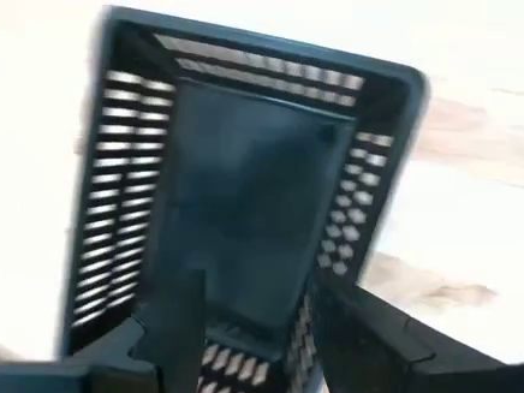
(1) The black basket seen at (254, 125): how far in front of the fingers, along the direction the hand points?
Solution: 99 mm
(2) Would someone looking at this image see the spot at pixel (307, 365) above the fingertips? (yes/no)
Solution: no
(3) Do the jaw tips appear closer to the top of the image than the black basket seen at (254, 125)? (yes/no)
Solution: no
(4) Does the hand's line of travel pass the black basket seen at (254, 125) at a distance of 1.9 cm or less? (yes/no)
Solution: no
